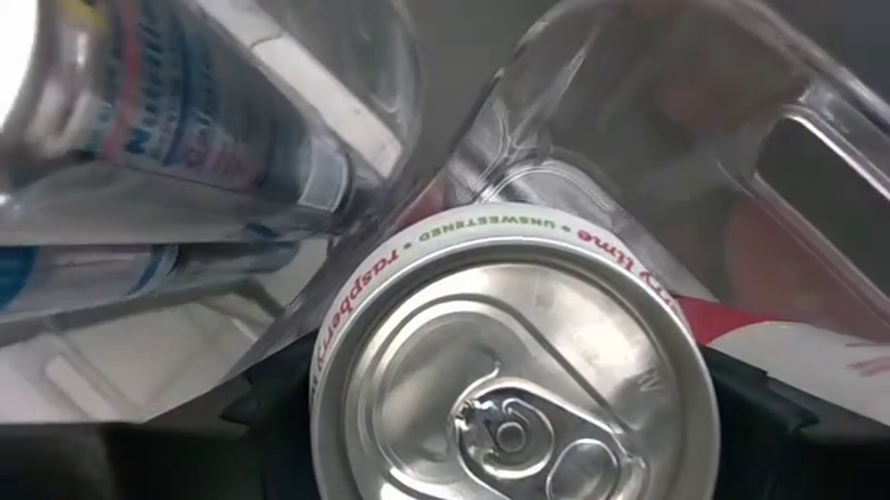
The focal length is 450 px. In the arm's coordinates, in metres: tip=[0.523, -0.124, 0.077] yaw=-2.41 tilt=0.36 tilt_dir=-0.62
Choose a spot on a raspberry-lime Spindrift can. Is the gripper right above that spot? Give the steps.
Raspberry-lime Spindrift can: at (508, 368)
Spot straight below the gripper: (489, 329)
Offset right in the image ≈ 0.003 m
Offset up in the image ≈ 0.003 m
Image right, in the arm's axes = (cos(yaw), sin(yaw)) = (cos(-2.41), sin(-2.41)) = (-0.744, -0.668)
Image up, in the arm's axes = (-sin(yaw), cos(yaw)) = (0.668, -0.744)
Move = offset right * image right + offset up * image up = 0.003 * (-0.744, -0.668) + 0.003 * (0.668, -0.744) = (0.000, -0.004) m
Target = tip + move = (0.523, -0.124) + (0.000, -0.004) = (0.523, -0.128) m
Length of the move = sqrt(0.000^2 + (-0.004)^2) = 0.004 m
Lined up (within 0.02 m)? 0.004 < 0.02, so yes
